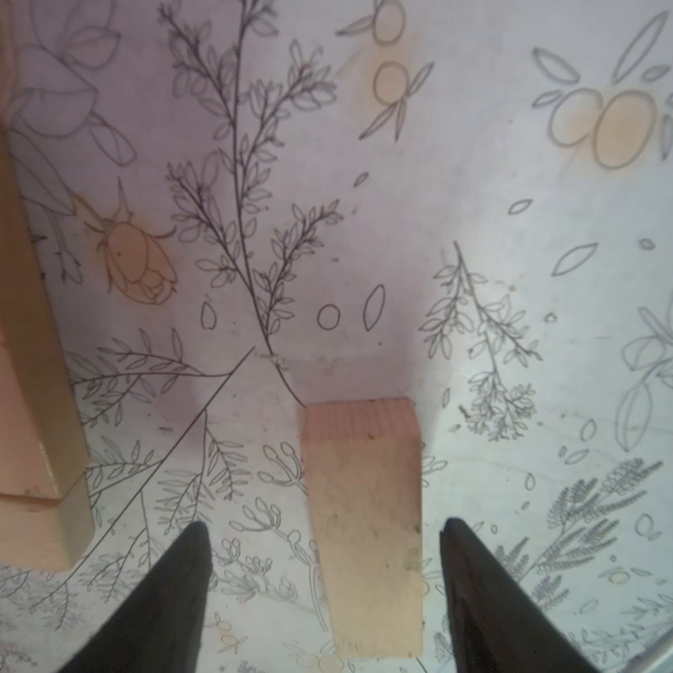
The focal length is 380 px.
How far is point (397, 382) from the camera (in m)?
0.10
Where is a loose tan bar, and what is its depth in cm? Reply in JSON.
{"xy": [364, 494], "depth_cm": 9.6}
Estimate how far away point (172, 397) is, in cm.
10.9
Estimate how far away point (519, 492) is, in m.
0.12
